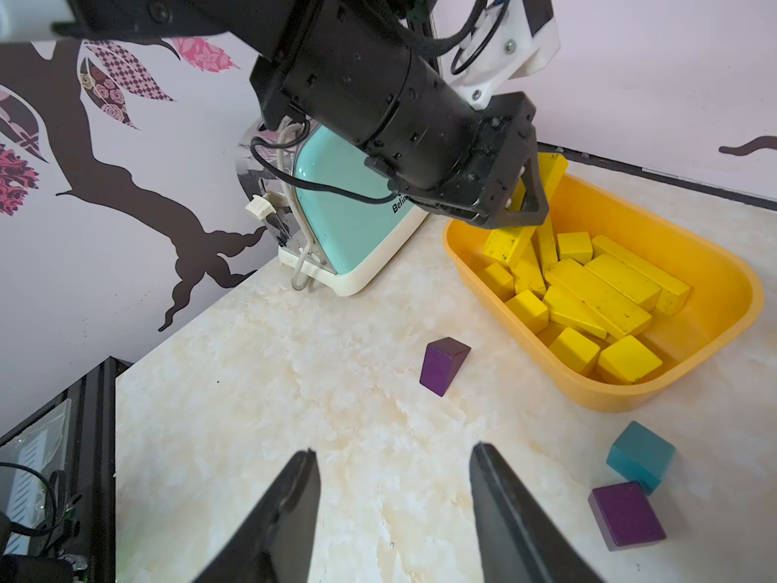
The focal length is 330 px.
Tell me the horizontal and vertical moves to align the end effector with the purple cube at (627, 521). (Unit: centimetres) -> 14.6 centimetres right; 13.1 centimetres down
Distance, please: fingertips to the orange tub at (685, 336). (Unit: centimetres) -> 31.8 centimetres
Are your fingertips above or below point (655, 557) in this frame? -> above
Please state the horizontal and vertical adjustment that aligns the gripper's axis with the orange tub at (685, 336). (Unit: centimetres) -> 25.3 centimetres right; 8.1 centimetres down
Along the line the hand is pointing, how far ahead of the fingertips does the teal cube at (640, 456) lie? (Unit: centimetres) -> 8.7 centimetres
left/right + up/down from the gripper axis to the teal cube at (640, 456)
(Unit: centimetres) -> 16.6 centimetres right; 11.0 centimetres down
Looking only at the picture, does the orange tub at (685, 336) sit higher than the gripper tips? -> yes
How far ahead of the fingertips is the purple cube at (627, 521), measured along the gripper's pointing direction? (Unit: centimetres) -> 5.9 centimetres
